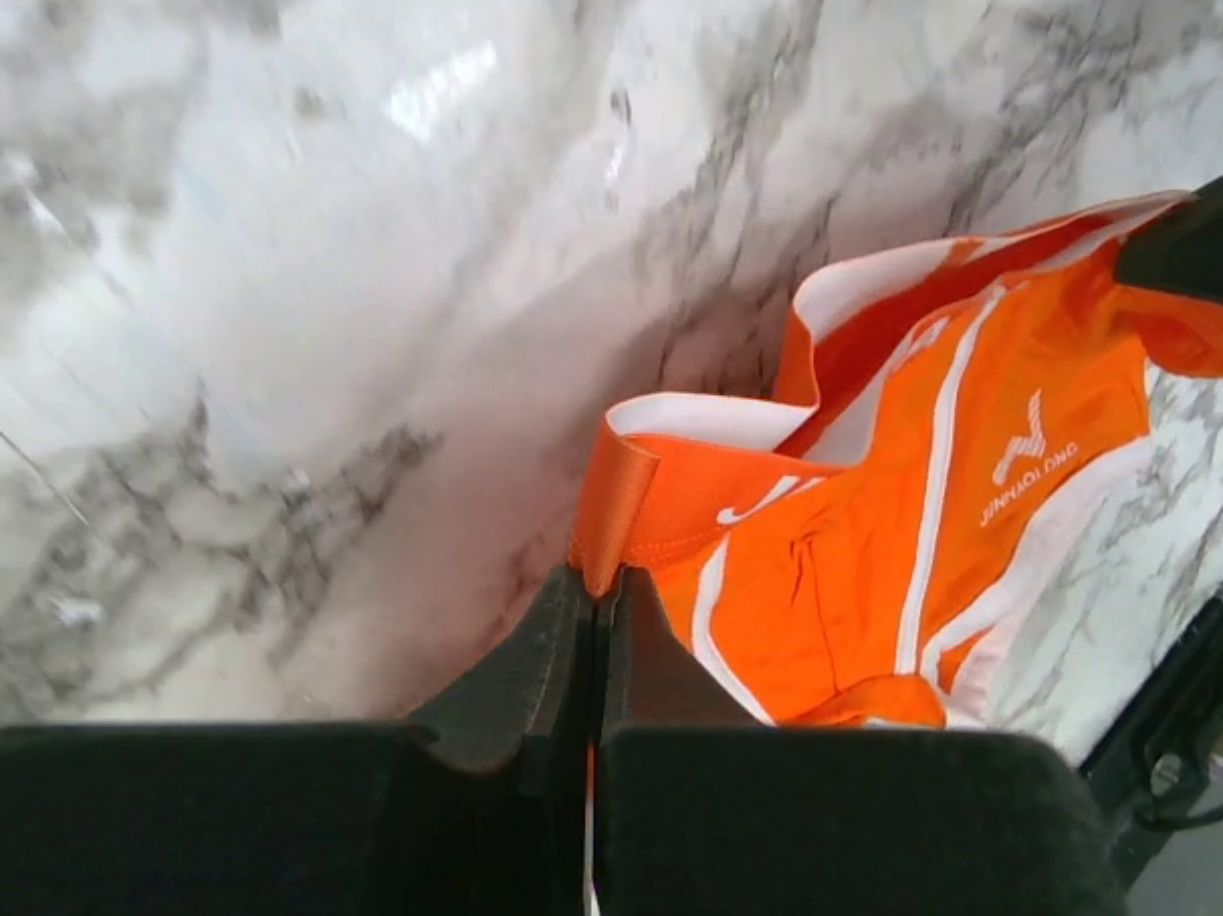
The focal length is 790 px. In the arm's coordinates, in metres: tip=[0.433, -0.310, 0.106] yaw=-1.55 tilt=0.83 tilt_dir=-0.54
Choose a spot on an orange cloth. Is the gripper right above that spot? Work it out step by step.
Orange cloth: at (850, 537)
Going straight down, the gripper lands at: (464, 502)
Error right in the picture ~ 0.139 m
Error up in the picture ~ -0.028 m
Picture right, in the arm's axes = (cos(yaw), sin(yaw)) = (cos(-1.55), sin(-1.55)) = (0.021, -1.000)
Picture up, in the arm's axes = (-sin(yaw), cos(yaw)) = (1.000, 0.021)
Move = error right * picture right + error up * picture up = 0.139 * (0.021, -1.000) + (-0.028) * (1.000, 0.021) = (-0.025, -0.140) m
New position = tip + move = (0.433, -0.310) + (-0.025, -0.140) = (0.408, -0.450) m
Distance to move = sqrt((-0.025)**2 + (-0.140)**2) = 0.142 m
Lined up (within 0.02 m)? 0.142 >= 0.02, so no
